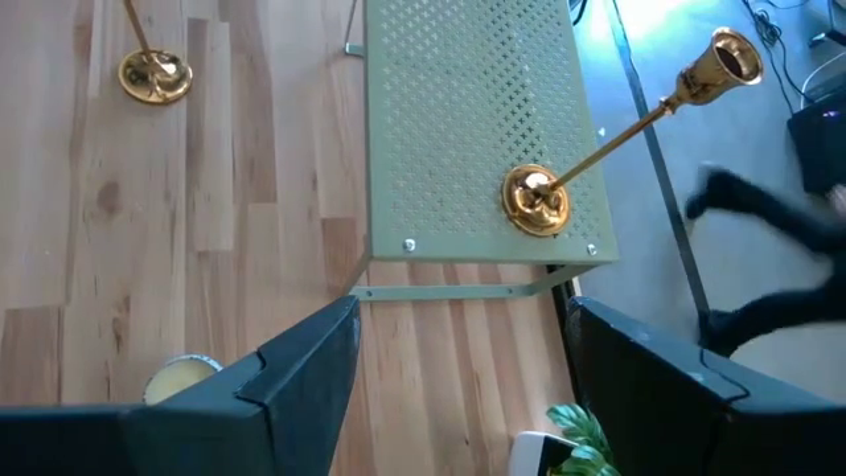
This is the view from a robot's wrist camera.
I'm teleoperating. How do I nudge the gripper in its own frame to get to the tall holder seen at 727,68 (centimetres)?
Right: 13.6 centimetres; up: 6.1 centimetres; forward: 13.2 centimetres.
